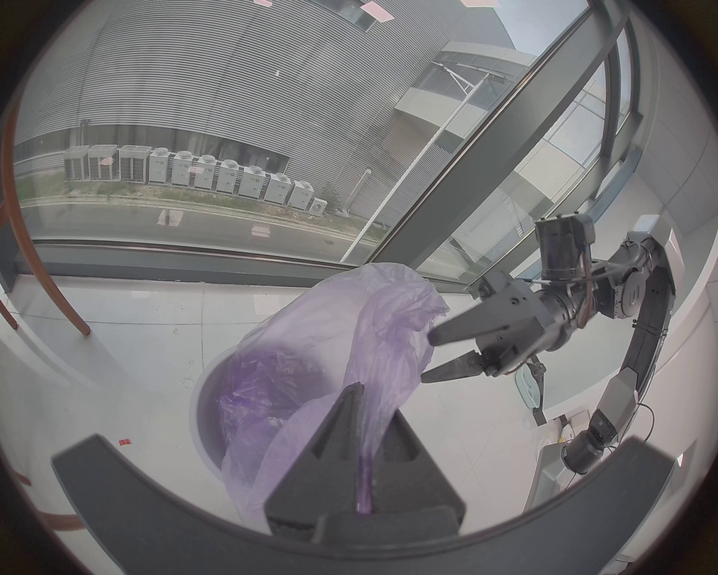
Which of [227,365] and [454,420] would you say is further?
[454,420]

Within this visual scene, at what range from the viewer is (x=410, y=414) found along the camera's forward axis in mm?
593

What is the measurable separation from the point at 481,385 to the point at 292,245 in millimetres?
1229

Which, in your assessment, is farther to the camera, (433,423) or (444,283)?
(444,283)

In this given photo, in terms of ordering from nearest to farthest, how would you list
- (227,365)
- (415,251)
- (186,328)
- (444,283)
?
(227,365)
(186,328)
(415,251)
(444,283)

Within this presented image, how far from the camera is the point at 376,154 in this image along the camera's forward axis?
1.557ft

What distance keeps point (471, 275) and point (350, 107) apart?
64.23 inches

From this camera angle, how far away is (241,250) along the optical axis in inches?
21.66

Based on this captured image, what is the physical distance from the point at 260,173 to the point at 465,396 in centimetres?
118.1

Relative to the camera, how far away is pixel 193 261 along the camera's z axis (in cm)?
44.4

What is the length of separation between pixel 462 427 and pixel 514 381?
106.1 cm

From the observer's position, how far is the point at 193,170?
318mm

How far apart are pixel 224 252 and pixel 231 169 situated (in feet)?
0.85

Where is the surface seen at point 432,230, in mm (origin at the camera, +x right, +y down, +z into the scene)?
(259, -200, 638)

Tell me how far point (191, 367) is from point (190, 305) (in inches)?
6.64

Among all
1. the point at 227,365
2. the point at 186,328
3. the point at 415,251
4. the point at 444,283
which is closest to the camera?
the point at 227,365

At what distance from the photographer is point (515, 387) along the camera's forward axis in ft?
3.95

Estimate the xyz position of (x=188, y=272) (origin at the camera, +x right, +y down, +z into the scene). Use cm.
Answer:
(-46.7, -4.0, 42.9)

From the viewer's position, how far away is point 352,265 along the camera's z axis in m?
0.84

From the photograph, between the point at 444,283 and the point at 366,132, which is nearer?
the point at 366,132

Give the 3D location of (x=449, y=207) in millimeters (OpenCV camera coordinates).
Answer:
(304, -268, 588)

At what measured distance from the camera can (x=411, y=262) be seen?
2.324 feet

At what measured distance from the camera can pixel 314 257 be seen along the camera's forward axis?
0.71m
